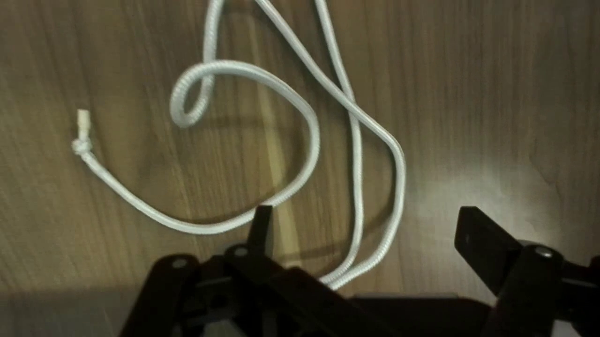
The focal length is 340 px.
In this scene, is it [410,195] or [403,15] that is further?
[410,195]

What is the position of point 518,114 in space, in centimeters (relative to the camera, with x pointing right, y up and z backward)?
(14.3, 3.7, -22.7)

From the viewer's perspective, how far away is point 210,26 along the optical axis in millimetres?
210

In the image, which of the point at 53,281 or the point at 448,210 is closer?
the point at 448,210

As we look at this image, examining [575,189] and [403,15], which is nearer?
[403,15]

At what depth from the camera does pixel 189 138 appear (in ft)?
0.78

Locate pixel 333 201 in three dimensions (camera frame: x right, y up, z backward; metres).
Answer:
(0.023, -0.023, -0.248)

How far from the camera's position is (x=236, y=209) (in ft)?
0.83

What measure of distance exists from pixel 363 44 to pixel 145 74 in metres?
0.14

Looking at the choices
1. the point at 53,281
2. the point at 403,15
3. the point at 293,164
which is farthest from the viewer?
the point at 53,281

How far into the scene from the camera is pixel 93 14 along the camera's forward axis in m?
0.21

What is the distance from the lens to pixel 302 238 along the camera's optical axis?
257mm

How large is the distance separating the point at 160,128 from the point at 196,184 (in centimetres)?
4.6

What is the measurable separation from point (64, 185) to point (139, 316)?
0.699 feet

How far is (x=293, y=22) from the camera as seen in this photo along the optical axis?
214mm

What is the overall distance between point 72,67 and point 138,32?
0.05 m

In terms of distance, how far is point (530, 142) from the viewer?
0.23m

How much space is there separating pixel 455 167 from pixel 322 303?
0.618ft

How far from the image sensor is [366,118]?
0.731 ft

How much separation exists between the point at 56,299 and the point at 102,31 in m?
0.21

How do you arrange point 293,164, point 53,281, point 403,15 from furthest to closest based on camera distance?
point 53,281
point 293,164
point 403,15

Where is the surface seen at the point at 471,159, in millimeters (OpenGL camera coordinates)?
(117, 7, -237)

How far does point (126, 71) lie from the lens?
225 millimetres
